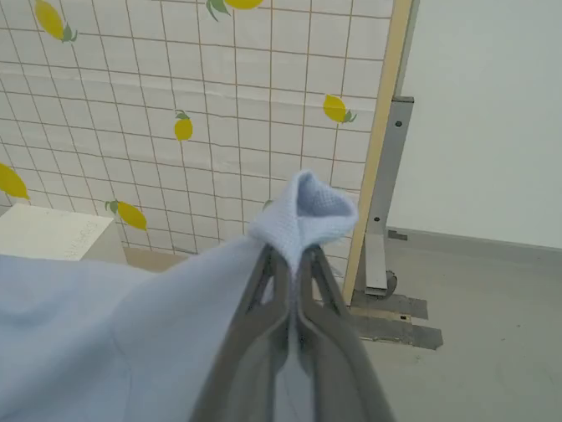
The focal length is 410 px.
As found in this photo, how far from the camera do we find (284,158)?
24.96 inches

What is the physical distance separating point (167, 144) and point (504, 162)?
0.610 metres

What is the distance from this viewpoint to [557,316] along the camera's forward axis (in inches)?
31.72

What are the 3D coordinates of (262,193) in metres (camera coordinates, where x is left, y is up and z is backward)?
(0.031, 0.028, -0.683)

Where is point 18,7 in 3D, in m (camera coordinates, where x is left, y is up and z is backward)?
(0.370, 0.288, -0.567)

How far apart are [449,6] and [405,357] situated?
0.594 m

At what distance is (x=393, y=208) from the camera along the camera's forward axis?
878 millimetres

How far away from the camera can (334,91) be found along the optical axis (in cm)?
55.7

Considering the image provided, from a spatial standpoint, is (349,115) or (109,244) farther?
(109,244)

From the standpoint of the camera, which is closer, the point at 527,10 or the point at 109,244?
the point at 527,10

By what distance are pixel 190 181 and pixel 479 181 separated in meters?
0.550

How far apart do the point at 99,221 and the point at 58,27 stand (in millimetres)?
351

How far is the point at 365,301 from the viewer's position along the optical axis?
0.837 meters

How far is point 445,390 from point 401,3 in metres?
0.605

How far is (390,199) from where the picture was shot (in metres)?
0.829

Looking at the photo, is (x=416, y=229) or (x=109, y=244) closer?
(x=109, y=244)

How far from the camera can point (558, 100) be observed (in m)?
0.683

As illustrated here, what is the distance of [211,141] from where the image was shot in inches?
25.23

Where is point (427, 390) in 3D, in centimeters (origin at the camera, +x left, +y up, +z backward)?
(-24.9, -30.5, -69.6)

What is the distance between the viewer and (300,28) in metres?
0.516

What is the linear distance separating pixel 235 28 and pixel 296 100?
124 mm

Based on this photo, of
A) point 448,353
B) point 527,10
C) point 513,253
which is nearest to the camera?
point 527,10

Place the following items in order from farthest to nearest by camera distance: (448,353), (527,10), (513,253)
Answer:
(513,253) > (448,353) > (527,10)
